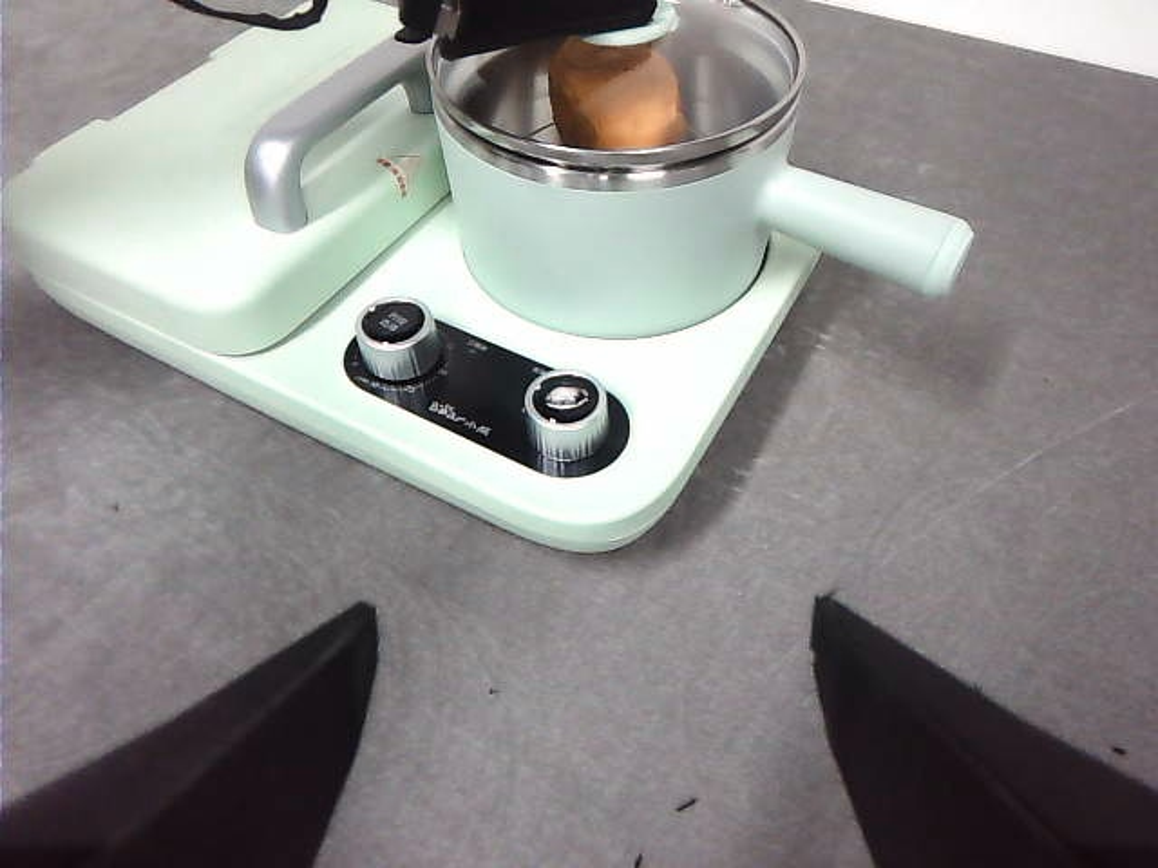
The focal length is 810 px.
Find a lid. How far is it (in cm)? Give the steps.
Pixel: (617, 94)
Edges: (462, 128), (802, 53)
Span in the image = √((802 - 462)² + (128 - 53)²) = 348 px
Physical span ≈ 14.9 cm
Distance from the camera = focal length × physical span / span in the image = 810 × 14.9 / 348 = 34.7 cm
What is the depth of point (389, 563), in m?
0.361
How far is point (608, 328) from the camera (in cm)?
36.3
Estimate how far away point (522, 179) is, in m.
0.314
